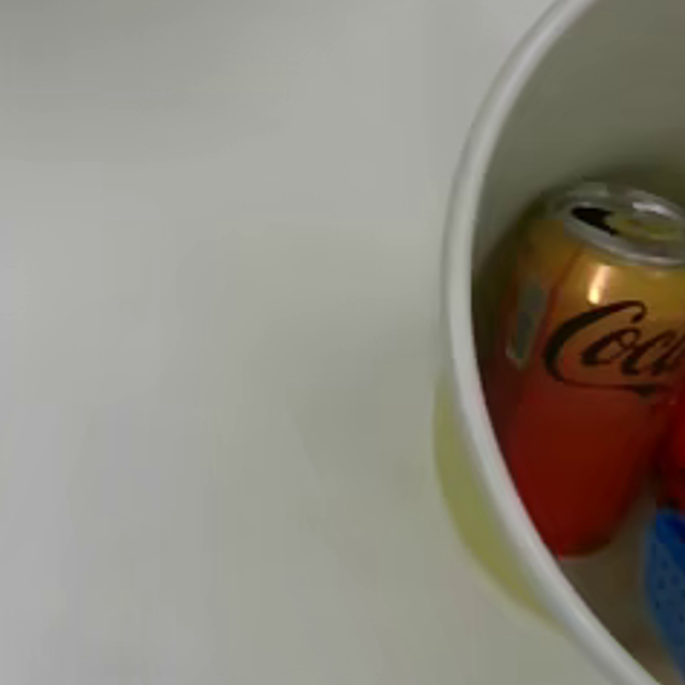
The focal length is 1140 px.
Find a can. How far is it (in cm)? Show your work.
Location: (599, 319)
Opposite edges: (494, 337), (675, 398)
Span in the image = √((675 − 494)² + (398 − 337)²) = 191 px
Physical span ≈ 6.1 cm
Distance = focal length × physical span / span in the image = 1140 × 6.1 / 191 = 36.4 cm
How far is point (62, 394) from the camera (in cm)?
46.7
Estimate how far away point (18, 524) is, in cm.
45.1
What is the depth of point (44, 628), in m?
0.438
